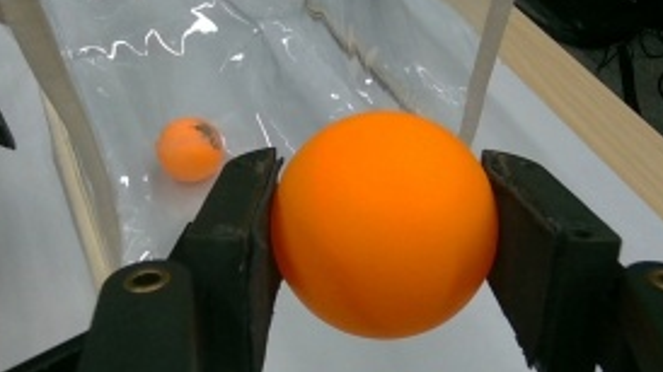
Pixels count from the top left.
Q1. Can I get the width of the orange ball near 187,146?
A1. About 3.8 cm, judging by the image.

